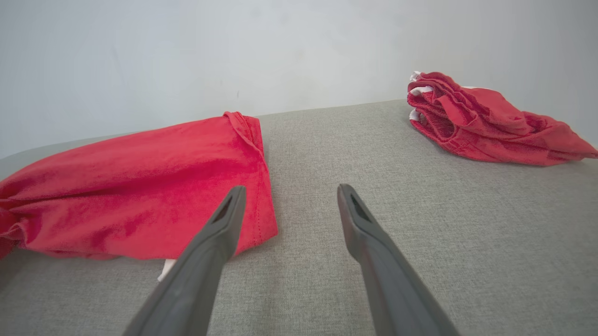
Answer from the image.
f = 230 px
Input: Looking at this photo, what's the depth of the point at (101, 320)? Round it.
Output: Close to 15 cm.
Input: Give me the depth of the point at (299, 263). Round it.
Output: About 16 cm from the camera.
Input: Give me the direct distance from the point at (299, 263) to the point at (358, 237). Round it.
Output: Roughly 9 cm in a straight line.
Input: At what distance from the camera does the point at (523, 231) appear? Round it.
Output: Estimated at 16 cm.
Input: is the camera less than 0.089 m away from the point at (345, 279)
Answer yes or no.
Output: No.
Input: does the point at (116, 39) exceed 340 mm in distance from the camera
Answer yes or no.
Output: Yes.
